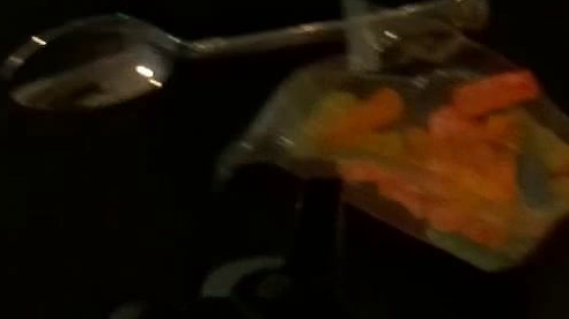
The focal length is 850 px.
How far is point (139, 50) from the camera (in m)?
0.285
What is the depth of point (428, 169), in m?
0.306
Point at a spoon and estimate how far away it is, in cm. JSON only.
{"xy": [93, 61], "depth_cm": 28.3}
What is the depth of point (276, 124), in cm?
28.9
